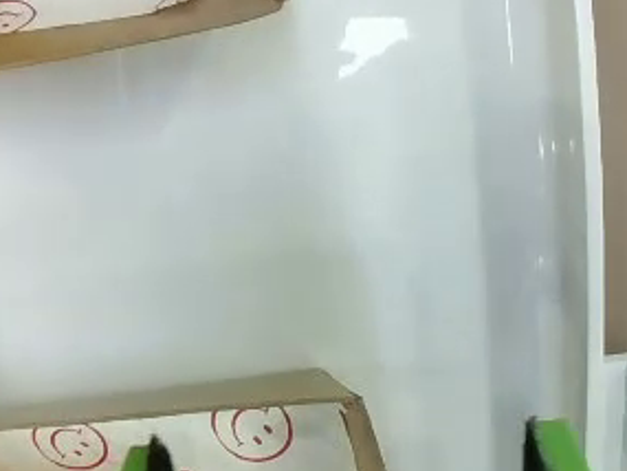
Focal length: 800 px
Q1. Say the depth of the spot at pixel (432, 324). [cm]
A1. 16.2 cm

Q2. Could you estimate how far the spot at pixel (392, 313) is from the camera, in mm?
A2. 163 mm

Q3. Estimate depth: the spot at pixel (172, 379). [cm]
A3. 16.9 cm

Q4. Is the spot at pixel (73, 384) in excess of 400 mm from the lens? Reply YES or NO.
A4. NO

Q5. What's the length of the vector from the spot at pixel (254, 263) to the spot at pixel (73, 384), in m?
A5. 0.050 m

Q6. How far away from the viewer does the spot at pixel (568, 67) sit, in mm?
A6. 138 mm

